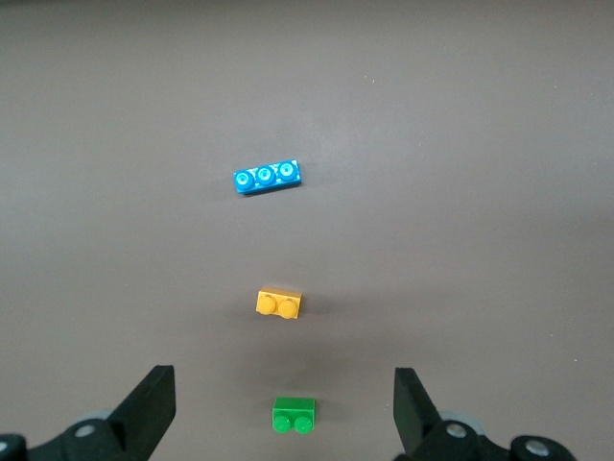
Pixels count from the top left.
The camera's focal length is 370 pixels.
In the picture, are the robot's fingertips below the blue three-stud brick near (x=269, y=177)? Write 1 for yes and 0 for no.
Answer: 1
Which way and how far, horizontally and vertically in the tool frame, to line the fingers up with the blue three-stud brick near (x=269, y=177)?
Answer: Left: 4.9 centimeters; up: 11.2 centimeters
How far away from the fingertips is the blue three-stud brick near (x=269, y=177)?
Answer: 40.0 centimeters
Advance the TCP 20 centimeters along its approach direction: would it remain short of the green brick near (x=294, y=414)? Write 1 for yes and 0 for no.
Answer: 1
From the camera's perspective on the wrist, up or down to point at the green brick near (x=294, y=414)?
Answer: Down
